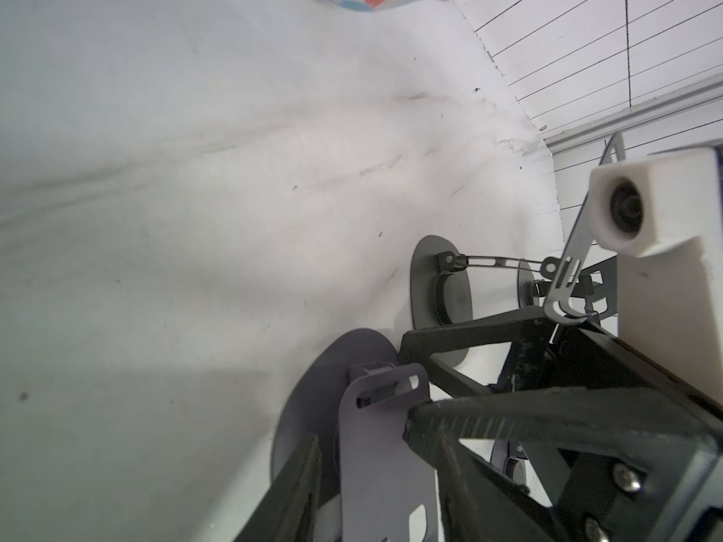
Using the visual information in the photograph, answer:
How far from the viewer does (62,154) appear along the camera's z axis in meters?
0.072

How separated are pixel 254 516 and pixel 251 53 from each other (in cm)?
13.4

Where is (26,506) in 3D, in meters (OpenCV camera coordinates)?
(-0.067, 0.044, 0.062)

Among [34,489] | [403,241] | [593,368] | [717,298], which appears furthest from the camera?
[403,241]

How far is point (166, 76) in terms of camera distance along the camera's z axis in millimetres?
91

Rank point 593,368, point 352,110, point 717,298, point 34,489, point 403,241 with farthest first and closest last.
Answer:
point 403,241
point 352,110
point 593,368
point 717,298
point 34,489

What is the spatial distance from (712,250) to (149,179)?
0.170 m

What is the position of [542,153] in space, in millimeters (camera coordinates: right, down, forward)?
(324, -197, 540)

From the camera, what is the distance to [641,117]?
547 millimetres

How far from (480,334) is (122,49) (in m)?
0.167

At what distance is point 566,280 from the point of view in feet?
0.493

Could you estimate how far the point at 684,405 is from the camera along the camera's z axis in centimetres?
8.8

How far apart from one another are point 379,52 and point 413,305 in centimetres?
14.1

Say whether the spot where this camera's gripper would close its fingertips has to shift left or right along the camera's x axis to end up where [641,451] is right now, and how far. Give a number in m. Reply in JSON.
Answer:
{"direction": "right", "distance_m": 0.076}

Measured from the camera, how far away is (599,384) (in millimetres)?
122

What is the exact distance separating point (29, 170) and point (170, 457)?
71 mm

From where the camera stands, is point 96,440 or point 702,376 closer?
point 96,440

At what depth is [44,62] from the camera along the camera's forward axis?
0.235ft

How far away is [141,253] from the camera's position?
0.081 m

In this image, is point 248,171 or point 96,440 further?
point 248,171

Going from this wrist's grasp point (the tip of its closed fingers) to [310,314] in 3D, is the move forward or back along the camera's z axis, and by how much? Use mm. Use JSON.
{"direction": "forward", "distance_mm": 25}

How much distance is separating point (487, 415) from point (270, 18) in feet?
0.525

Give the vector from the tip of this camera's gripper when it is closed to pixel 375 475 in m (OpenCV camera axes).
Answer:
(0.003, 0.018, 0.014)

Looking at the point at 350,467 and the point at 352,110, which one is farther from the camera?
the point at 352,110

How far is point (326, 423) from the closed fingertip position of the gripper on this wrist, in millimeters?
28

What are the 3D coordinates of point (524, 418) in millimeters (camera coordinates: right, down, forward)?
(51, 44, 95)

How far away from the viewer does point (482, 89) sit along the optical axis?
324 mm
